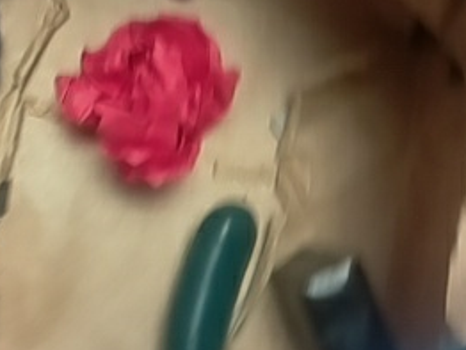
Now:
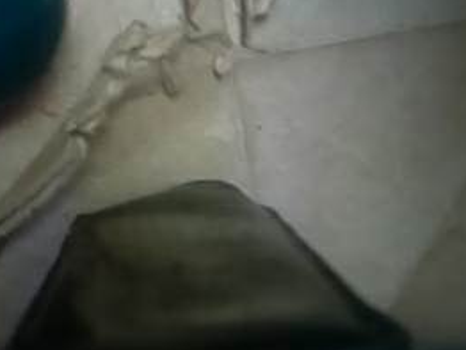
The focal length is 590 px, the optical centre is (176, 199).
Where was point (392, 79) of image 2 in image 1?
[355, 197]
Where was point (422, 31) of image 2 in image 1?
[358, 179]
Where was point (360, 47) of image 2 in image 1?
[341, 192]
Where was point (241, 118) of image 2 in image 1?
[313, 229]
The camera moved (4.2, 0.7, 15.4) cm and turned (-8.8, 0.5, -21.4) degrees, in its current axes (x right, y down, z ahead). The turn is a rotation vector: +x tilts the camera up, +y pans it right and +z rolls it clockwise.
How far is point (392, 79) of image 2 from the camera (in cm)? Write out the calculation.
In image 1: (355, 197)
Lens distortion: small
Corrected for the turn = (355, 197) rotated by (8.8, -0.5, 21.4) degrees = (355, 173)
Shift in y = 173 - 79 = 94 px
Pixels from centre = 173 - 199 = -26 px
Depth = (focal length · move down - pixels from centre · move ahead) / shift = (590 · 0.7 - (-26) · 15.4) / 94 = (413 - (-400.4)) / 94 = 813.4 / 94 = 8.7 cm
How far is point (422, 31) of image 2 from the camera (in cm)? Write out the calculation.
In image 1: (358, 179)
Lens distortion: too large to triangulate
Estimated depth ≈ 7.8 cm
